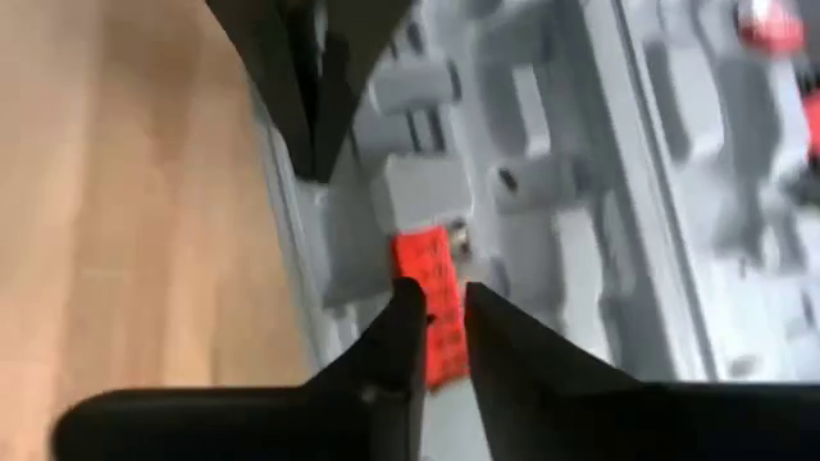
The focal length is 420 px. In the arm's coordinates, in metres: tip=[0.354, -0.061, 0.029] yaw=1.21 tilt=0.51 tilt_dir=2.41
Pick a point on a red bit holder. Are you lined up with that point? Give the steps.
Red bit holder: pixel (419, 249)
Spot straight below the gripper: (414, 295)
Gap right in the image ≈ 0.000 m
Gap up in the image ≈ 0.016 m
Image right, in the arm's axes = (cos(yaw), sin(yaw)) = (cos(1.21), sin(1.21)) = (0.353, 0.936)
Image up, in the arm's axes = (-sin(yaw), cos(yaw)) = (-0.936, 0.353)
Move = gap right × image right + gap up × image up = 0.000 × (0.353, 0.936) + 0.016 × (-0.936, 0.353) = (-0.015, 0.006) m
New position = tip + move = (0.354, -0.061) + (-0.015, 0.006) = (0.339, -0.055) m
Length of the move = √((-0.015)² + 0.006²) = 0.016 m
Lined up (within 0.02 m)? 0.016 < 0.02, so yes
